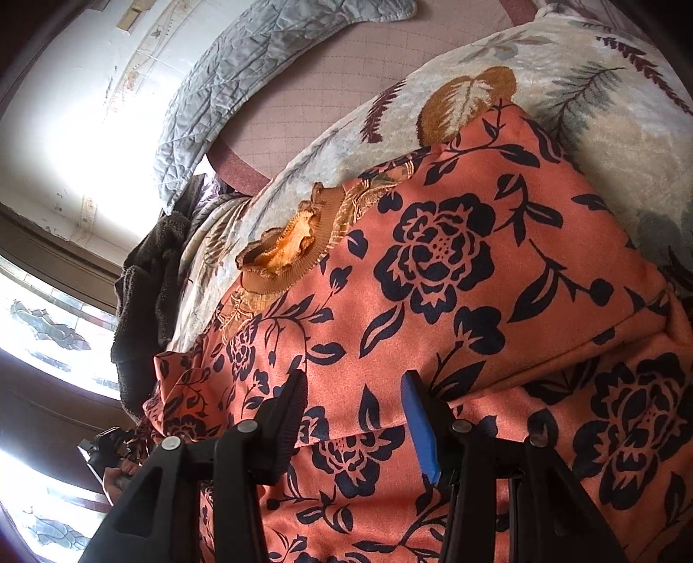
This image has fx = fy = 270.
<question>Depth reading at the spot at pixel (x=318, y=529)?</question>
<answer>~11.7 cm</answer>
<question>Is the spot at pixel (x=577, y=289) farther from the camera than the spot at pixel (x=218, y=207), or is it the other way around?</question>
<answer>The spot at pixel (x=218, y=207)</answer>
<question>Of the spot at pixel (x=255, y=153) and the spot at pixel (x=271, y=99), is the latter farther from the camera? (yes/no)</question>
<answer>No</answer>
